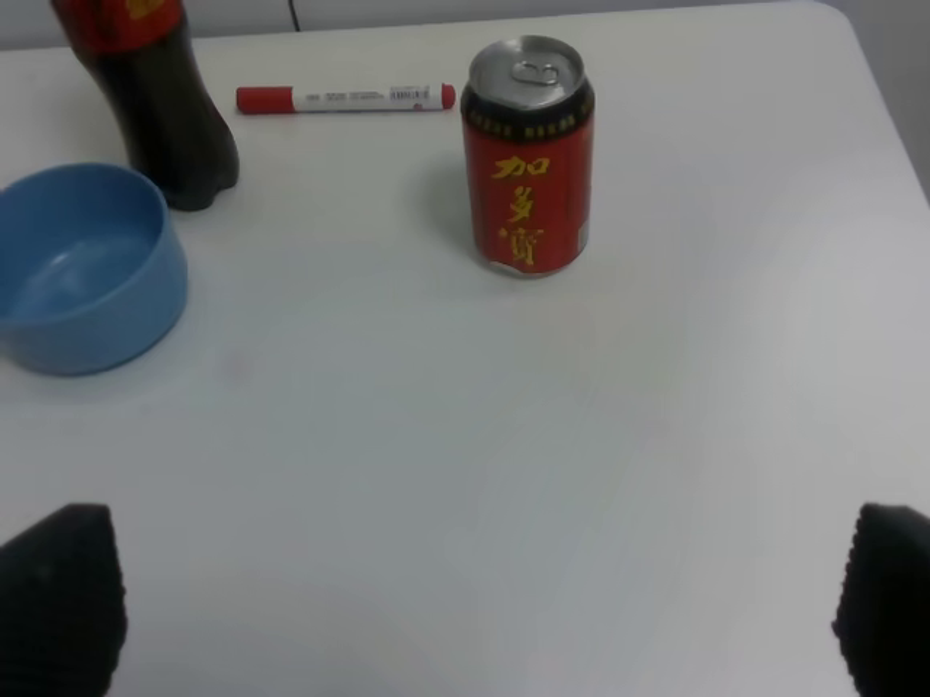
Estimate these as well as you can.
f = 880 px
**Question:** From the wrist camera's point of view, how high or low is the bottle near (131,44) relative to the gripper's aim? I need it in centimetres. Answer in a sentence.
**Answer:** In the wrist view, the vertical jog that puts the tool tip in line with the bottle near (131,44) is 4.2 centimetres up.

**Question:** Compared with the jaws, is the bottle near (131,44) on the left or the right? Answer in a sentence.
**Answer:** Aligning the TCP with the bottle near (131,44) requires a shift to the left.

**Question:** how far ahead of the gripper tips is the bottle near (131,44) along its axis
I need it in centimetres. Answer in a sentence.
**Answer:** In the gripper's forward direction, the gap from the tips to the bottle near (131,44) measures 38.0 centimetres.

